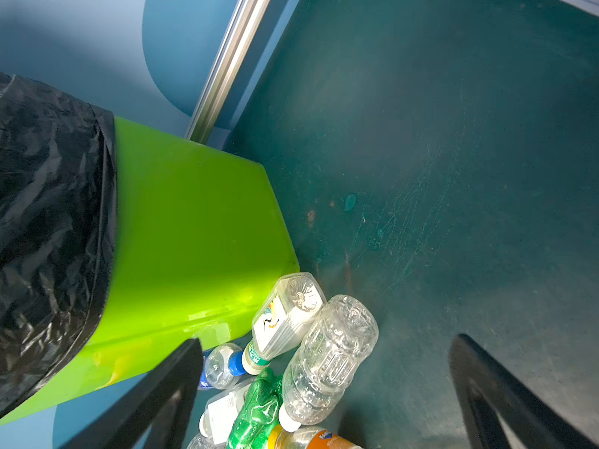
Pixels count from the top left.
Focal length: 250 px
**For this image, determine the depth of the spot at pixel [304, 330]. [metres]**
0.299 metres

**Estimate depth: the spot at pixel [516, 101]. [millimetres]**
186 millimetres

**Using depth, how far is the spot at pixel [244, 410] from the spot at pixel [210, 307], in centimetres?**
15.6 centimetres

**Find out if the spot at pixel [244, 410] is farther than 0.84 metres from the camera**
no

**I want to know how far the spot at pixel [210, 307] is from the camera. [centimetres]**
28.1 centimetres

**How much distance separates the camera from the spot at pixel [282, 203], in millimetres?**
401 millimetres

